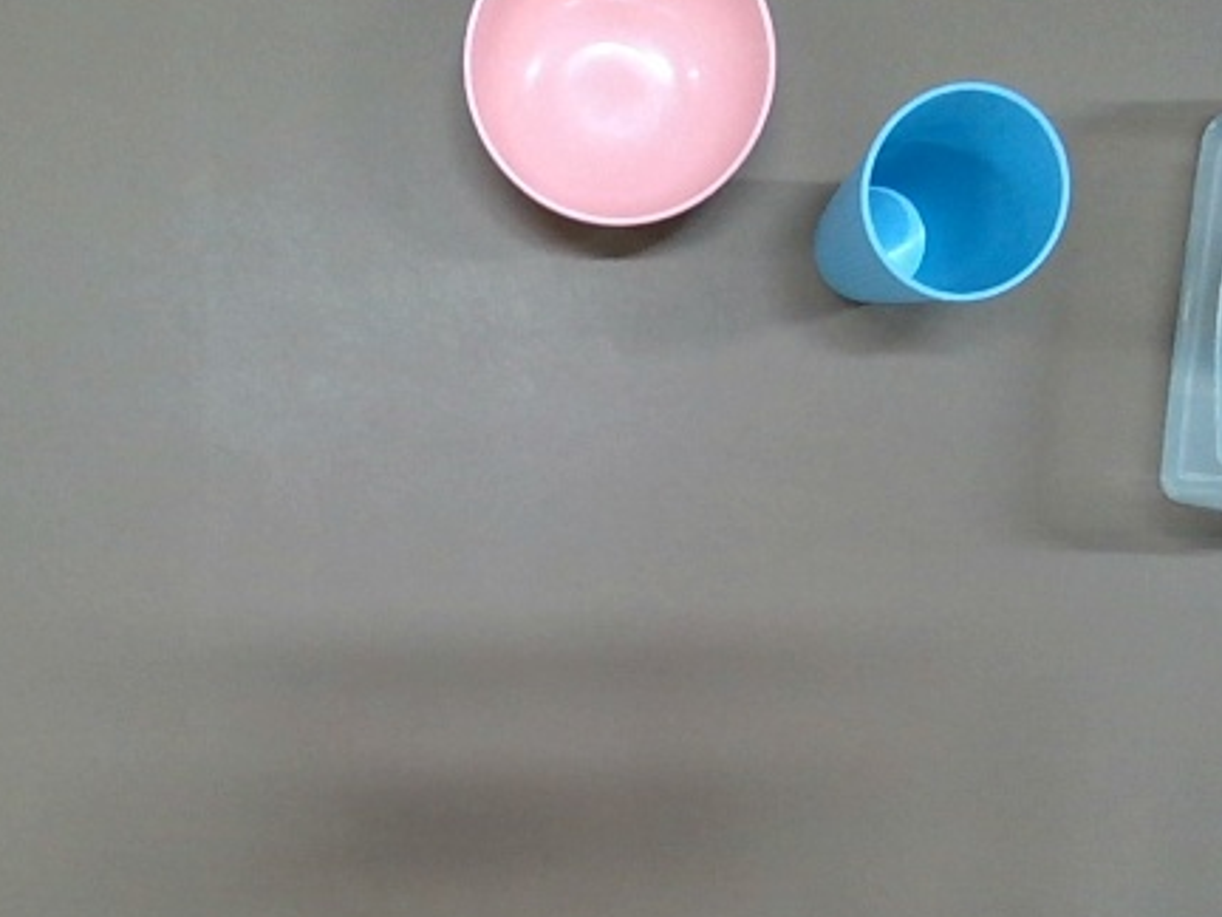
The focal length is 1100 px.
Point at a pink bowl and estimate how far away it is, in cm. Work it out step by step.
Pixel: (620, 32)
Endpoints: (465, 69), (773, 69)
Span in the image = 773 - 465 = 308 px
Actual span ≈ 13.4 cm
Distance from the camera = focal length * actual span / span in the image = 1100 * 13.4 / 308 = 47.9 cm
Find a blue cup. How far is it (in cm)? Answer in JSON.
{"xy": [951, 208], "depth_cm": 50.0}
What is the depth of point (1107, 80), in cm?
52.1
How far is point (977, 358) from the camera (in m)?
0.537
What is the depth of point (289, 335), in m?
0.532
